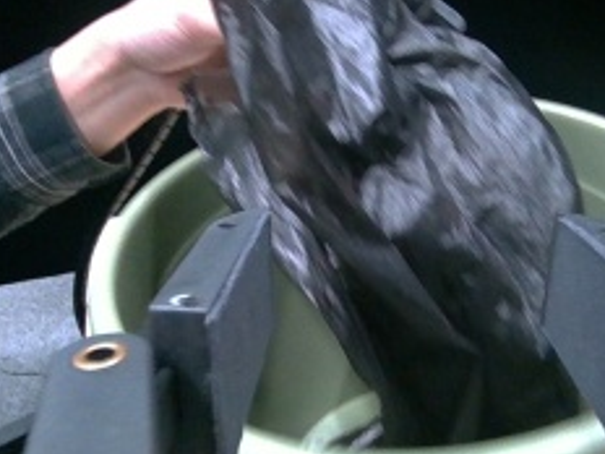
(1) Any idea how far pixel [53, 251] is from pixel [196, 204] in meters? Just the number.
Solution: 1.228
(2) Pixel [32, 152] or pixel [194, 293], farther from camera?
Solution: pixel [32, 152]
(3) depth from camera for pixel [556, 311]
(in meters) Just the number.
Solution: 0.094
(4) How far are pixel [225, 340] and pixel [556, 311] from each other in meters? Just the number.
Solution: 0.056
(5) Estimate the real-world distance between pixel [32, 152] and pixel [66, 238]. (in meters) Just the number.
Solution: 1.078
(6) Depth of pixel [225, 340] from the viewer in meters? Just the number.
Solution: 0.078
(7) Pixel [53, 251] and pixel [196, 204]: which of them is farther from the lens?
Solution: pixel [53, 251]
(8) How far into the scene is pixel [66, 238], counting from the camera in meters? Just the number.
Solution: 1.352
